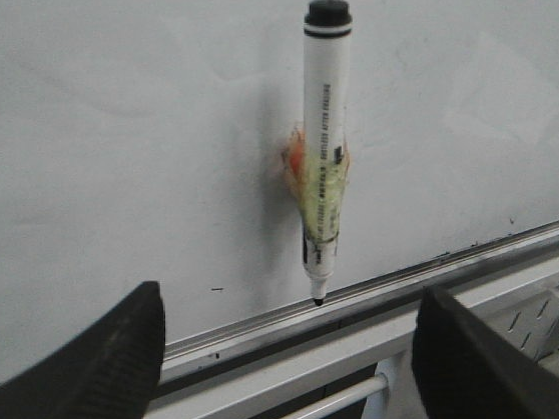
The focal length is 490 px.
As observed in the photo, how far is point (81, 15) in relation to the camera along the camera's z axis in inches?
5.47

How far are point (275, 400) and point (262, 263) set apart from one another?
104mm

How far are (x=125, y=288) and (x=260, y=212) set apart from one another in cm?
6.1

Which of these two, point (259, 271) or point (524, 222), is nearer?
point (259, 271)

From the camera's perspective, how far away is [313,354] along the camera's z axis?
0.968ft

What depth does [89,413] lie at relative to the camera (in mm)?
74

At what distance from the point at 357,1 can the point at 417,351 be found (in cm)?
12.6

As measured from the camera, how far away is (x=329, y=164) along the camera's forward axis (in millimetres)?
173

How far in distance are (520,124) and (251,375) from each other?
0.202 m

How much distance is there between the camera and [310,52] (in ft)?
0.511

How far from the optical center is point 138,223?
185mm

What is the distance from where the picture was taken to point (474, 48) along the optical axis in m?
0.219

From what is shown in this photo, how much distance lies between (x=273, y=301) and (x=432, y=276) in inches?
4.36

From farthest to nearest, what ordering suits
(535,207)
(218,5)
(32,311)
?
1. (535,207)
2. (32,311)
3. (218,5)

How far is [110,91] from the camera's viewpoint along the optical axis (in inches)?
6.06

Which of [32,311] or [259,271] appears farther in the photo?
[259,271]

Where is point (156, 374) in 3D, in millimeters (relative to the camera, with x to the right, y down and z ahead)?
(-26, 34, 107)

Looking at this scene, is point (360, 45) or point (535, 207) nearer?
point (360, 45)

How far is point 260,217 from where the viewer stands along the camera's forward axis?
0.212 meters

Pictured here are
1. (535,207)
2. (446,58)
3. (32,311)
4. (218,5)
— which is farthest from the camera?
(535,207)

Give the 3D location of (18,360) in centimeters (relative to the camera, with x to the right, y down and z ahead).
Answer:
(-9.7, 5.6, 19.3)

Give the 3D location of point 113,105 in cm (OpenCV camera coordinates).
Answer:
(-5.2, -3.3, 15.7)

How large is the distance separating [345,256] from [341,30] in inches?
5.22
